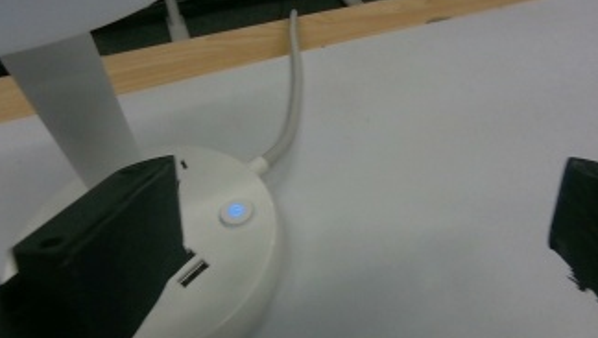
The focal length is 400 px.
Identify whichever of the spot at pixel (x=316, y=329) and the spot at pixel (x=83, y=217) lies farther from the camera.

The spot at pixel (x=316, y=329).

Identify whichever of the spot at pixel (x=362, y=108) and the lit button at (x=235, y=211) lies farther from the camera.

The spot at pixel (x=362, y=108).

Identify whichever of the spot at pixel (x=539, y=272) and the spot at pixel (x=174, y=36) lies farther from the camera.

The spot at pixel (x=174, y=36).

Identify whichever of the spot at pixel (x=275, y=56) and the spot at pixel (x=307, y=314) lies farther from the camera.

The spot at pixel (x=275, y=56).

Using depth, how far is the spot at pixel (x=174, y=36) from the lit button at (x=235, y=211)?

156.1 cm.

If you stretched a string from the spot at pixel (x=83, y=217) straight to the spot at pixel (x=316, y=329), how long would it be?

13.7 cm.

